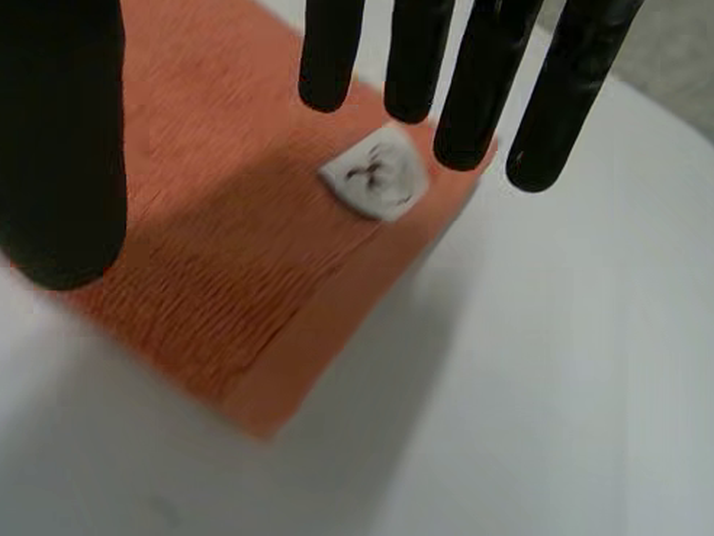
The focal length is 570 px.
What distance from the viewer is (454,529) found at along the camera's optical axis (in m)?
0.178

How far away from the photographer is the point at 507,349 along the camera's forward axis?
9.11 inches

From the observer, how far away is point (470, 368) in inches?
8.55

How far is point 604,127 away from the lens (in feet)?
1.618

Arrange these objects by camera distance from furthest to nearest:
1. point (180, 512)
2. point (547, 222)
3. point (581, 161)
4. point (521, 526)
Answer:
1. point (581, 161)
2. point (547, 222)
3. point (521, 526)
4. point (180, 512)

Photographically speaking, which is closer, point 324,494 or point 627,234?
point 324,494

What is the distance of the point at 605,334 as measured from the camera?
266 mm

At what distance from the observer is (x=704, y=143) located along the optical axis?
60.7 cm

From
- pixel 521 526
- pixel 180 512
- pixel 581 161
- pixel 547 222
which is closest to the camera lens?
pixel 180 512

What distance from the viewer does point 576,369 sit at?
24.3 cm

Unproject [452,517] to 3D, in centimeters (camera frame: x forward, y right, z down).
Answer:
(18.0, 2.9, 7.6)

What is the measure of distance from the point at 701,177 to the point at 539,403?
396 mm

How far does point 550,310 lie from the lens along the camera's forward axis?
0.259m

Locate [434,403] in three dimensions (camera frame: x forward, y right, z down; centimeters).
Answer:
(20.0, 2.6, 4.6)

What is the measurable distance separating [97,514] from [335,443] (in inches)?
2.69

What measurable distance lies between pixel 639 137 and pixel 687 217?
0.413 ft

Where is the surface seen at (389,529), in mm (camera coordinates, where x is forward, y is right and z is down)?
(168, 9, 75)

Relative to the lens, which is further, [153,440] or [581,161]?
[581,161]

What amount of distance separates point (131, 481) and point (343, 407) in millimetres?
66

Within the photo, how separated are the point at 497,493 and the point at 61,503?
131mm

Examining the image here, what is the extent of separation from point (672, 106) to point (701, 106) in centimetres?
2.8

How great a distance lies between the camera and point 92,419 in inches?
5.83
